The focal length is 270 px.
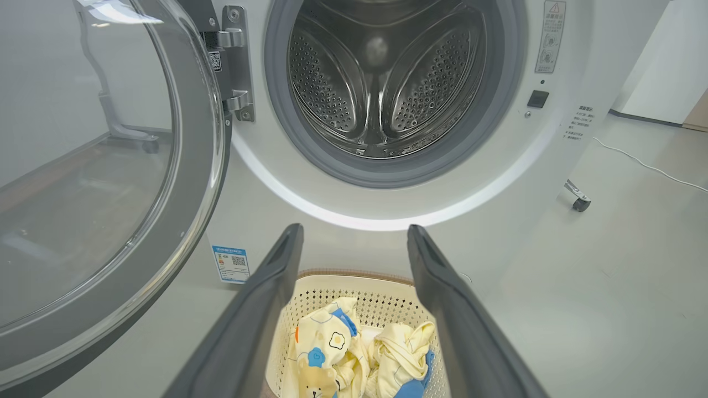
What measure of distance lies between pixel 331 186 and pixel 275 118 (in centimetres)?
13.9

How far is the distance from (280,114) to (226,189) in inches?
6.22

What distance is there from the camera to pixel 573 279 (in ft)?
2.409

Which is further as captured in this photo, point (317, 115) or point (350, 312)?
point (350, 312)

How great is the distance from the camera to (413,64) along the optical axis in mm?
368

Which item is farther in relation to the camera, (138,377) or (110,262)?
(138,377)

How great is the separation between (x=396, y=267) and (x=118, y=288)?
42.3 centimetres

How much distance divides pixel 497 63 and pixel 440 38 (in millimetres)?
78

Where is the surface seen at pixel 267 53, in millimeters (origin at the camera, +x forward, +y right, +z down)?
(333, -105, -175)

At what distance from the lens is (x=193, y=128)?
9.88 inches

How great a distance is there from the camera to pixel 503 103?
14.23 inches

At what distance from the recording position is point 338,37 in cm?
34.4

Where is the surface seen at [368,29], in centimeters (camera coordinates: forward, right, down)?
(33.9, 2.0, -20.8)

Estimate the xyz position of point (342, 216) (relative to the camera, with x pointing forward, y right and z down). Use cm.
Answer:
(48.0, -1.8, 4.0)

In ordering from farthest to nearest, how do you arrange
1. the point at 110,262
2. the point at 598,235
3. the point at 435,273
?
the point at 598,235 → the point at 110,262 → the point at 435,273

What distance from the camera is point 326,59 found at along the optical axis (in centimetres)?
35.9

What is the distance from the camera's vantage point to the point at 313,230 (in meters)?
0.483

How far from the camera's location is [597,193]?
116.7 cm

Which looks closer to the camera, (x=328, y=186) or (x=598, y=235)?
(x=328, y=186)

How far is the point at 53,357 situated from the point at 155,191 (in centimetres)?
14.6

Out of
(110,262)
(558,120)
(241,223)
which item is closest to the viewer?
(110,262)

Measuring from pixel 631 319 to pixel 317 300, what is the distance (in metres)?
0.775

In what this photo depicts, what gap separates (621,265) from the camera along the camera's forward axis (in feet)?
2.630
